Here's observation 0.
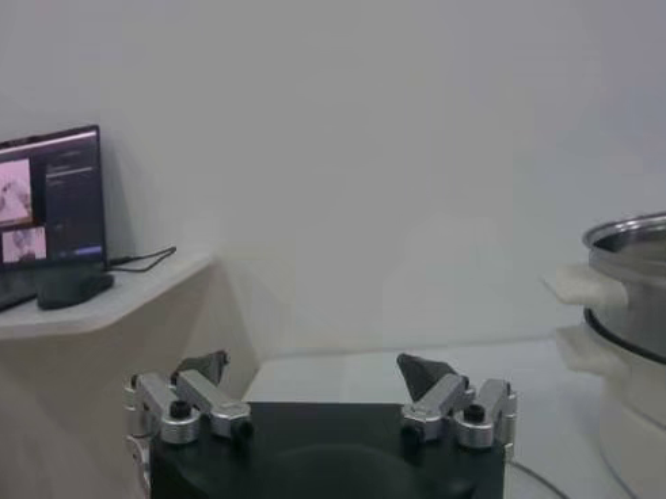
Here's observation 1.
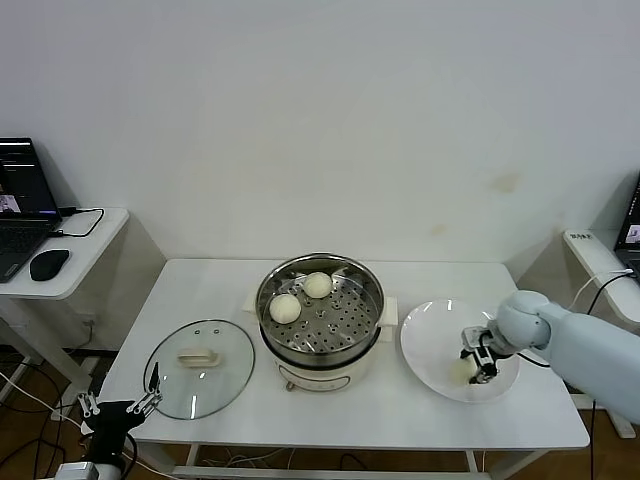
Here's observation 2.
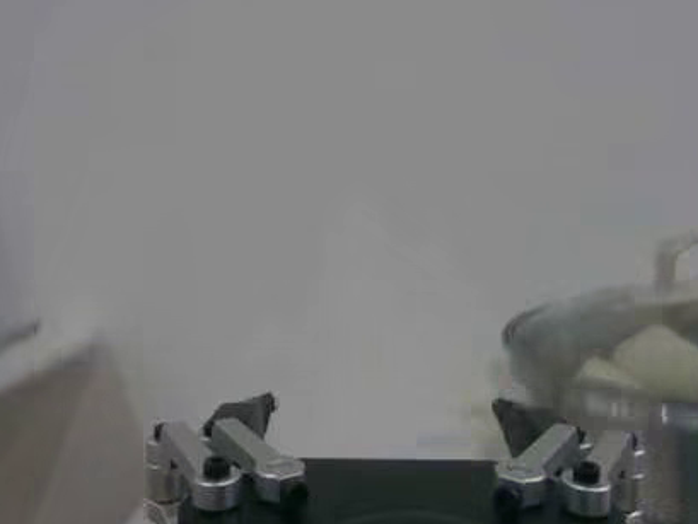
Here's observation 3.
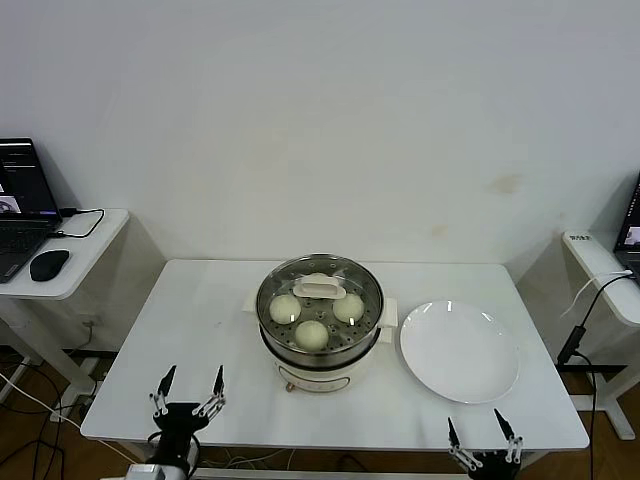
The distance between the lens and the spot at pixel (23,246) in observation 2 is 692 millimetres.
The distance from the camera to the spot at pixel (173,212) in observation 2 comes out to 672 millimetres.
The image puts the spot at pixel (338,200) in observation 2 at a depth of 651 millimetres.
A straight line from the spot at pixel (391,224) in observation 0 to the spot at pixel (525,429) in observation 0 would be 357 millimetres long.
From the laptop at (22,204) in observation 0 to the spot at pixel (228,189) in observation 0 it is 391 millimetres.
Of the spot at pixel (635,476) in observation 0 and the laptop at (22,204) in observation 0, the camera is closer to the spot at pixel (635,476) in observation 0.
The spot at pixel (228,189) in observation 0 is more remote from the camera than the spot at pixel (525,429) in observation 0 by 260 millimetres.
